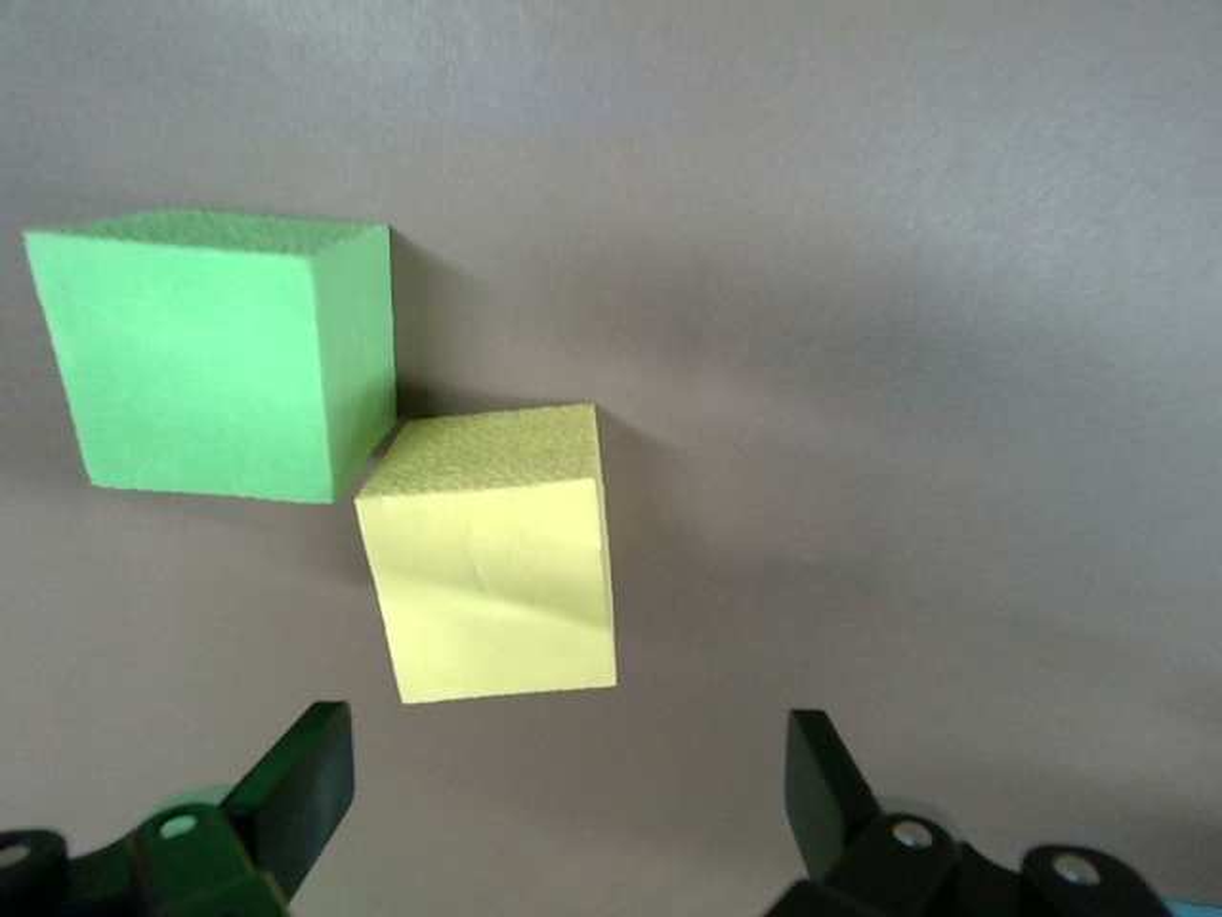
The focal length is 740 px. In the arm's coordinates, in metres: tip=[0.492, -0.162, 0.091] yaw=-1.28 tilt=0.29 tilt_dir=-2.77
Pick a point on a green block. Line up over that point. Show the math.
Green block: pixel (222, 342)
Where the gripper would land: (574, 646)
Error right in the image ≈ -0.076 m
Error up in the image ≈ 0.084 m
Image right, in the arm's axes = (cos(yaw), sin(yaw)) = (cos(-1.28), sin(-1.28)) = (0.287, -0.958)
Image up, in the arm's axes = (-sin(yaw), cos(yaw)) = (0.958, 0.287)
Move = error right × image right + error up × image up = -0.076 × (0.287, -0.958) + 0.084 × (0.958, 0.287) = (0.059, 0.097) m
Goal = tip + move = (0.492, -0.162) + (0.059, 0.097) = (0.551, -0.065) m
Distance to move = √(0.059² + 0.097²) = 0.114 m
Already lined up (within 0.02 m)? 0.114 ≥ 0.02, so no
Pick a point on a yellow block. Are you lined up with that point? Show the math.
Yellow block: pixel (482, 516)
Where the gripper would land: (574, 646)
Error right in the image ≈ -0.022 m
Error up in the image ≈ 0.039 m
Image right, in the arm's axes = (cos(yaw), sin(yaw)) = (cos(-1.28), sin(-1.28)) = (0.287, -0.958)
Image up, in the arm's axes = (-sin(yaw), cos(yaw)) = (0.958, 0.287)
Move = error right × image right + error up × image up = -0.022 × (0.287, -0.958) + 0.039 × (0.958, 0.287) = (0.031, 0.032) m
Goal = tip + move = (0.492, -0.162) + (0.031, 0.032) = (0.523, -0.130) m
Distance to move = √(0.031² + 0.032²) = 0.045 m
Lined up (within 0.02 m)? 0.045 ≥ 0.02, so no
